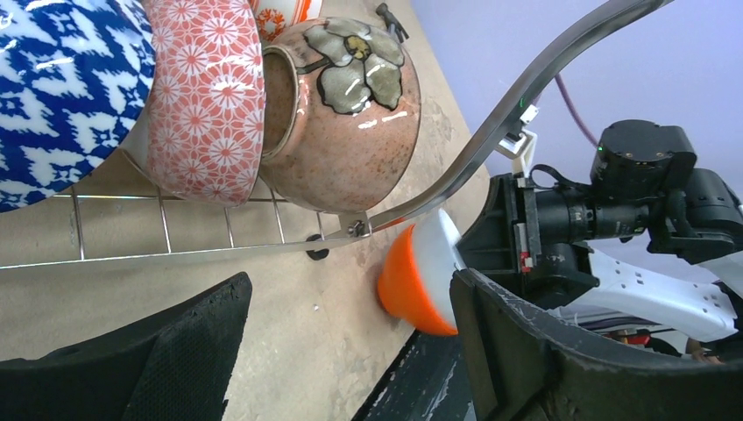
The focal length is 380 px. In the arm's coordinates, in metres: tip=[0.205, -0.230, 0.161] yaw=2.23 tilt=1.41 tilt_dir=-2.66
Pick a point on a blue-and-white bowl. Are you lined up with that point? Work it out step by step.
Blue-and-white bowl: pixel (75, 43)
Spot straight below the gripper: (185, 330)
Error right in the picture ≈ -0.107 m
Error up in the picture ≈ 0.055 m
Picture right, in the arm's axes = (cos(yaw), sin(yaw)) = (cos(2.23), sin(2.23)) = (-0.612, 0.790)
Picture up, in the arm's axes = (-sin(yaw), cos(yaw)) = (-0.790, -0.612)
Move = error right × picture right + error up × picture up = -0.107 × (-0.612, 0.790) + 0.055 × (-0.790, -0.612) = (0.022, -0.118) m
Target = tip + move = (0.205, -0.230) + (0.022, -0.118) = (0.227, -0.348) m
Distance to move = √(0.022² + (-0.118)²) = 0.120 m
Lined up (within 0.02 m)? 0.120 ≥ 0.02, so no
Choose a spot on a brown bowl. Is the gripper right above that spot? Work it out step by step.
Brown bowl: pixel (339, 70)
Spot straight below the gripper: (185, 330)
Error right in the picture ≈ -0.012 m (measured in the arm's xy plane; from this camera angle, the point appears right of the landing spot)
Error up in the picture ≈ 0.110 m
Picture right, in the arm's axes = (cos(yaw), sin(yaw)) = (cos(2.23), sin(2.23)) = (-0.612, 0.790)
Picture up, in the arm's axes = (-sin(yaw), cos(yaw)) = (-0.790, -0.612)
Move = error right × picture right + error up × picture up = -0.012 × (-0.612, 0.790) + 0.110 × (-0.790, -0.612) = (-0.080, -0.077) m
Target = tip + move = (0.205, -0.230) + (-0.080, -0.077) = (0.125, -0.307) m
Distance to move = √((-0.080)² + (-0.077)²) = 0.111 m
Lined up (within 0.02 m)? 0.111 ≥ 0.02, so no
